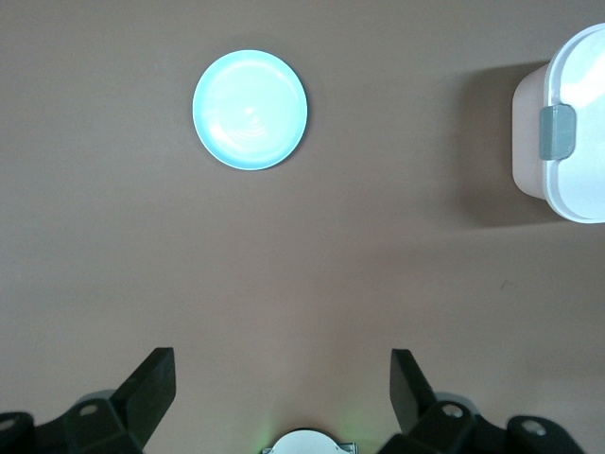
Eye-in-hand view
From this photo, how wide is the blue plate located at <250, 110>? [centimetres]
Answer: ~18.6 cm
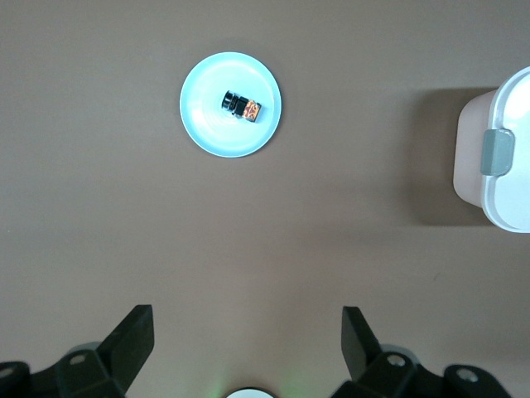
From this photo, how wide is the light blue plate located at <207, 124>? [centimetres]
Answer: ~18.4 cm
